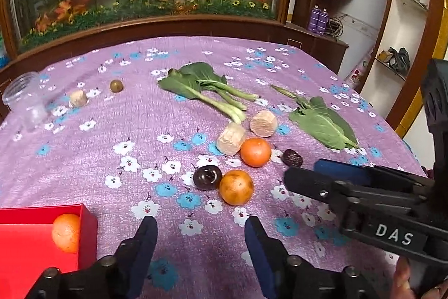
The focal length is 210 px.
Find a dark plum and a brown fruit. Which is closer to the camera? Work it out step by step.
Dark plum: pixel (207, 178), depth ~ 19.5 cm
Brown fruit: pixel (115, 85), depth ~ 32.2 cm
Compare the depths: 19.5 < 32.2
Answer: dark plum
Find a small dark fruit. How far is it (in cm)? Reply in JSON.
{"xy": [291, 157], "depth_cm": 22.6}
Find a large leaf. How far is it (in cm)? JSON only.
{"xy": [323, 123], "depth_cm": 27.2}
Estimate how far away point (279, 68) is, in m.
0.44
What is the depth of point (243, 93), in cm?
31.5
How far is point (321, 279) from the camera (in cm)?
6.4
